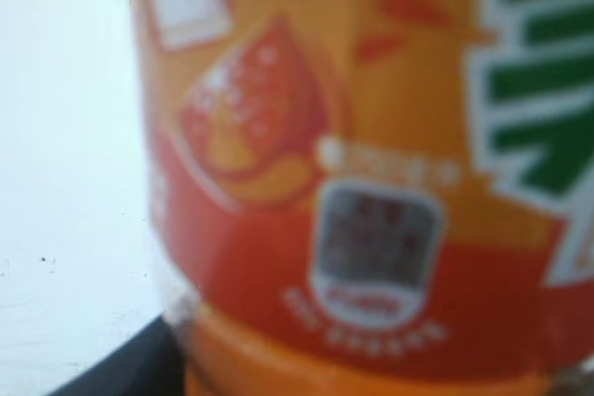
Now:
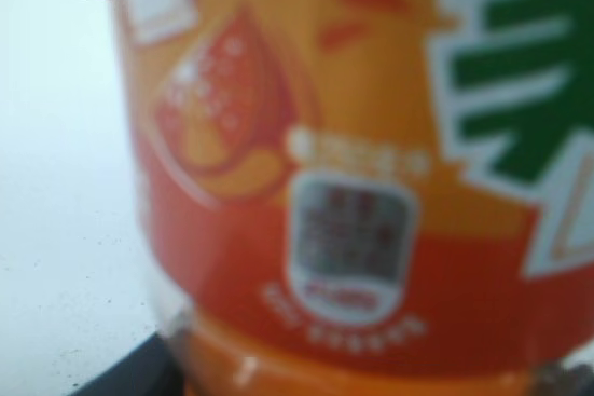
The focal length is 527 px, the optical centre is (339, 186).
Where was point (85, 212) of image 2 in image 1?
[133, 190]
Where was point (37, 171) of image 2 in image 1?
[84, 154]
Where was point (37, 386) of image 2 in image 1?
[106, 341]
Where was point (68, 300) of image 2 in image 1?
[126, 267]
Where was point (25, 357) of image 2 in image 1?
[93, 316]
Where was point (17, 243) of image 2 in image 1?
[74, 218]
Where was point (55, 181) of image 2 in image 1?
[102, 163]
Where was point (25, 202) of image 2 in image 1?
[77, 182]
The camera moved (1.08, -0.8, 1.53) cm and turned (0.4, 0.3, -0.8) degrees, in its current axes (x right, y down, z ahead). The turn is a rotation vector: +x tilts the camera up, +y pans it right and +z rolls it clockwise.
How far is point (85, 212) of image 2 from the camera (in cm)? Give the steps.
Match in image 1: (133, 190)
Lens distortion: small
Without the rotation = (133, 190) rotated by (-0.4, -0.3, 0.8) degrees = (130, 191)
Parallax in x = 130 - 85 = 45 px
Pixels from centre = 130 - 339 = -209 px
Depth = (focal length * move right - pixels from centre * move ahead) / parallax = (527 * 1.08 - (-209) * 1.53) / 45 = (569.16 - (-319.77)) / 45 = 888.93 / 45 = 19.8 cm
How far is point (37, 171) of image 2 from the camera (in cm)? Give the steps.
Match in image 1: (84, 154)
Lens distortion: small
Without the rotation = (84, 154) rotated by (-0.4, -0.3, 0.8) degrees = (81, 154)
Parallax in x = 81 - 37 = 44 px
Pixels from centre = 81 - 339 = -258 px
Depth = (focal length * move right - pixels from centre * move ahead) / parallax = (527 * 1.08 - (-258) * 1.53) / 44 = (569.16 - (-394.74)) / 44 = 963.9 / 44 = 21.9 cm
